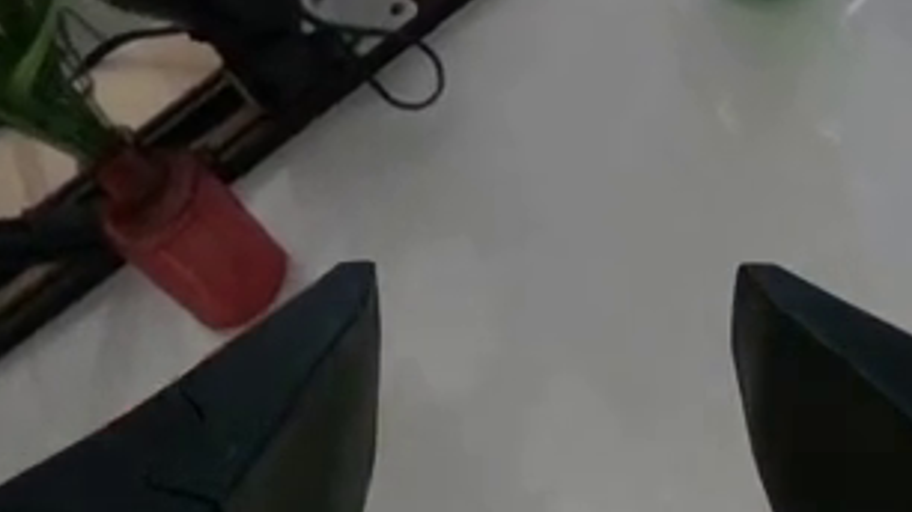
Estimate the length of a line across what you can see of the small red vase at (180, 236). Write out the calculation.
Actual size ~ 5.7 cm
Edges: (144, 273), (230, 187)
Size in pixels = sqrt((230 - 144)**2 + (273 - 187)**2) = 122 px
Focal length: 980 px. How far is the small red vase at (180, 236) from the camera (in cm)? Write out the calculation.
Distance from the camera = focal length * actual size / size in pixels = 980 * 5.7 / 122 = 45.8 cm
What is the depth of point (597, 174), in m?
0.503
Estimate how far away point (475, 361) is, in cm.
46.2
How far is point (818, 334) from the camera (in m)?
0.086
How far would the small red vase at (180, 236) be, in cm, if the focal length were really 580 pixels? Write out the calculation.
Distance from the camera = focal length * actual size / size in pixels = 580 * 5.7 / 122 = 27.1 cm
